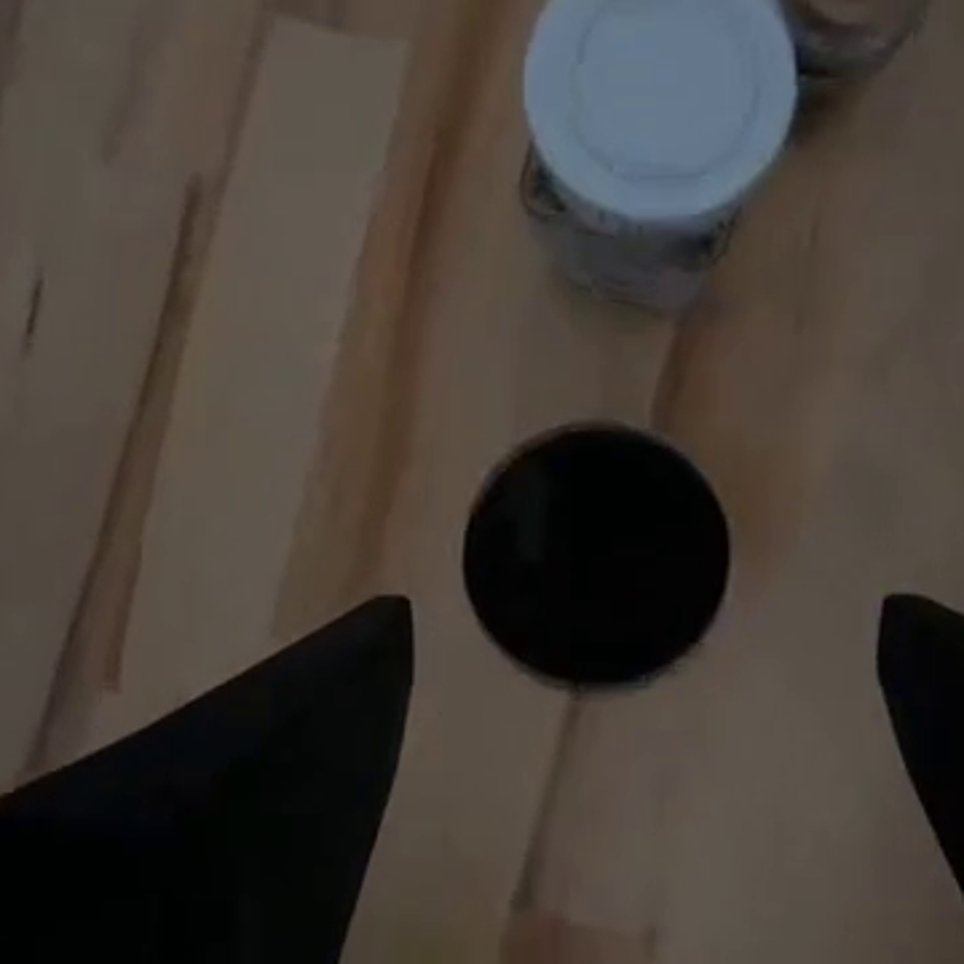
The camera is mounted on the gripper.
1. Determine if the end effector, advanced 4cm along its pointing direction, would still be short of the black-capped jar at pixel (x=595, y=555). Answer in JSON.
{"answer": false}
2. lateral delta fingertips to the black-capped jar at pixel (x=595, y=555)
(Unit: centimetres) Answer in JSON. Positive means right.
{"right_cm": -0.7}
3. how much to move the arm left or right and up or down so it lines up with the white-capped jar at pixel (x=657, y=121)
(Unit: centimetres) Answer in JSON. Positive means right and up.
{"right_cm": 0.3, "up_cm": 6.4}
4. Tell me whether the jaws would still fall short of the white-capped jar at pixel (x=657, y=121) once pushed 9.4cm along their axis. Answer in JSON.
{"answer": false}
